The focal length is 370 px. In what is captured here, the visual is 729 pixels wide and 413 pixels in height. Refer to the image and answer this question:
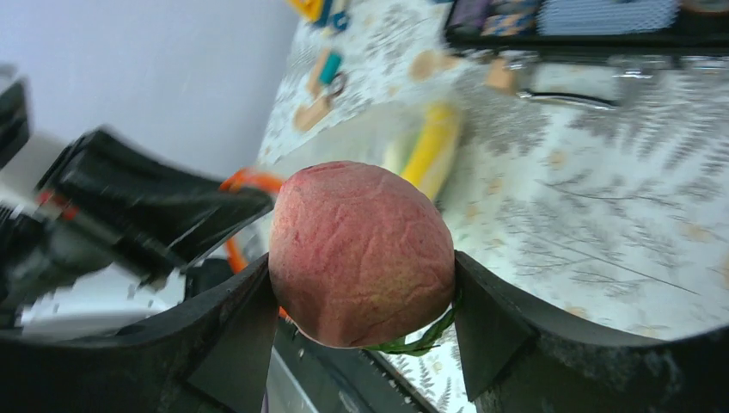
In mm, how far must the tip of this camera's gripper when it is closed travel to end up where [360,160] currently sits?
380

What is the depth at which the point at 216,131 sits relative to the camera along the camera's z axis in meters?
0.789

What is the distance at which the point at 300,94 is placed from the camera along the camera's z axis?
0.675m

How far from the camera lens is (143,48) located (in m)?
0.662

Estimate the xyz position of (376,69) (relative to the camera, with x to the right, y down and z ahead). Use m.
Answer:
(0.013, -0.199, 0.522)

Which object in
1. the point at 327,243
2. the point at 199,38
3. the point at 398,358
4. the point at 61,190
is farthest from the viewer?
the point at 199,38

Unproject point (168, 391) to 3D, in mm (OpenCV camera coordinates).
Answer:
(-33, 30, 62)

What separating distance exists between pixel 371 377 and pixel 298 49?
585 millimetres

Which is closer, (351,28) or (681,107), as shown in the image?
(681,107)

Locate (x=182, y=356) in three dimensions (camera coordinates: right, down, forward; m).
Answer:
(-0.033, 0.026, 0.066)

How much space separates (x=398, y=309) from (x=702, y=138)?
269 millimetres

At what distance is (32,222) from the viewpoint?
238 millimetres

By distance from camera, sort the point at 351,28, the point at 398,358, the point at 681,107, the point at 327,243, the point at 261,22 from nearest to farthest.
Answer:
1. the point at 327,243
2. the point at 681,107
3. the point at 398,358
4. the point at 351,28
5. the point at 261,22

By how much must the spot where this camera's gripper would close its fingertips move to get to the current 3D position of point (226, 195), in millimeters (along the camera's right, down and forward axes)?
(-98, -29, 110)

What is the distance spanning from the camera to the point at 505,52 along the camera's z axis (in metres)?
0.332

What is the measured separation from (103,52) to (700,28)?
793 millimetres

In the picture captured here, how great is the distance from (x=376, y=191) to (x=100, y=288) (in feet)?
1.728

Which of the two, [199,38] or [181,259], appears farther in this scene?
[199,38]

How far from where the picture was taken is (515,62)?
0.327m

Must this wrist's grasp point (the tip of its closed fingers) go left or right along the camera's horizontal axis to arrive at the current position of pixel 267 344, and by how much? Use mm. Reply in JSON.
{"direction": "left", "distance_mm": 31}

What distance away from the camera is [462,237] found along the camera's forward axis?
381 mm

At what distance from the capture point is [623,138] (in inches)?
11.22

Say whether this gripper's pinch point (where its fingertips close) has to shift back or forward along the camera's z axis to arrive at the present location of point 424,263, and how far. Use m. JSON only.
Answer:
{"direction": "back", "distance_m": 0.033}

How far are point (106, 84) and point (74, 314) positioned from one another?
40.7 cm

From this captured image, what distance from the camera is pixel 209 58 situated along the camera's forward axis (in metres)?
0.731

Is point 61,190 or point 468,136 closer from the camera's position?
point 61,190

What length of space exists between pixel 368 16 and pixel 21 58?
1.791ft
